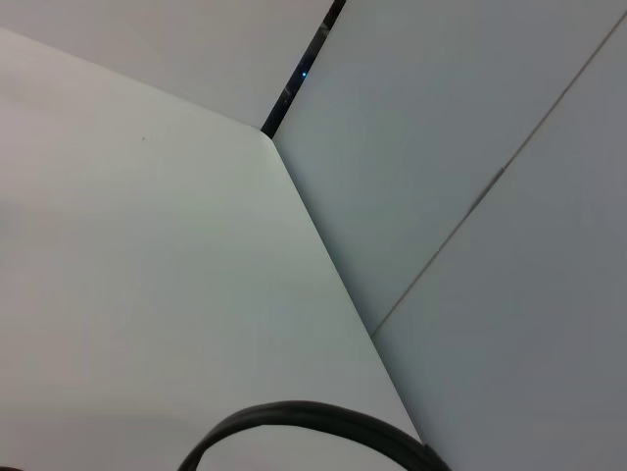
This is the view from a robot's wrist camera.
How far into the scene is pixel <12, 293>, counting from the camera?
~387 mm
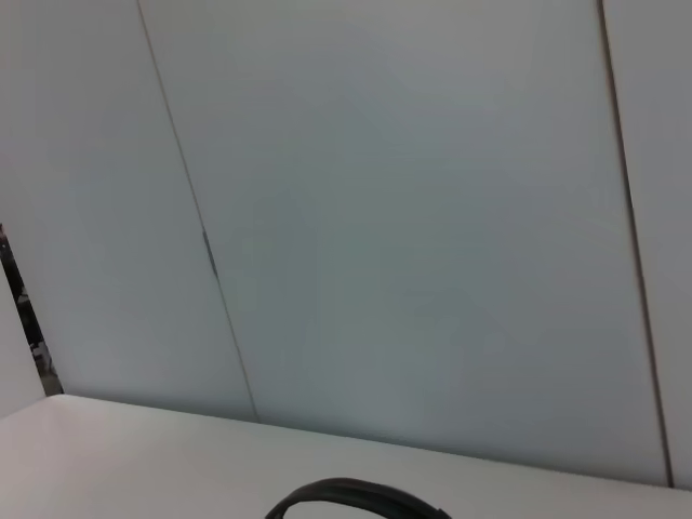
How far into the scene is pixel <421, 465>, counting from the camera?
~528 mm
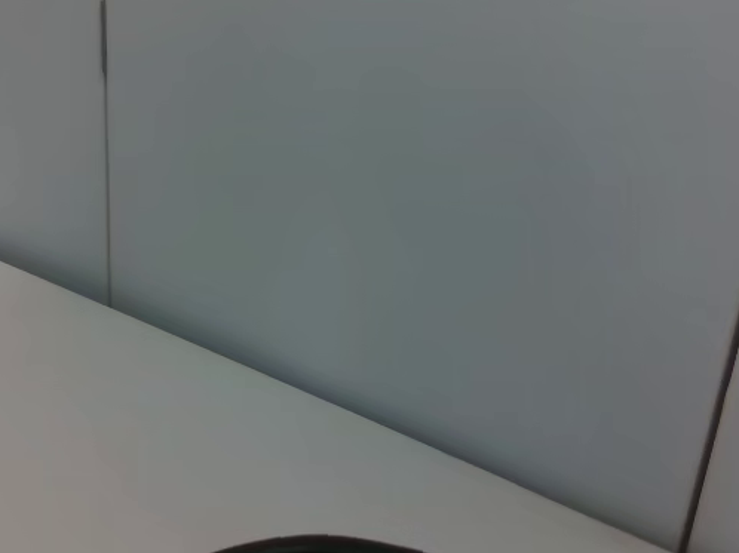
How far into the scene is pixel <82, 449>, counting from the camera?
~460 mm
